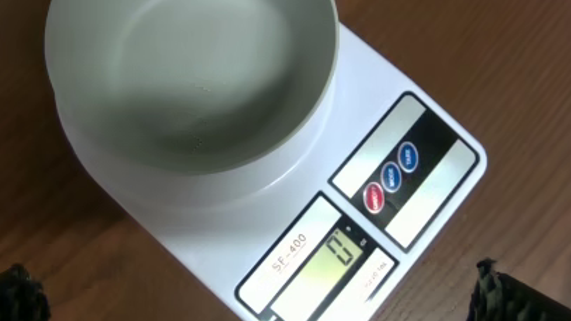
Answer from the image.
distance camera to the white digital scale @ (300, 230)	23 cm
distance camera to the pale display @ (337, 254)	23 cm
true distance the pale display @ (337, 254) to the white digital scale @ (300, 230)	2 cm
physical length of the pale display @ (337, 254)	5 cm
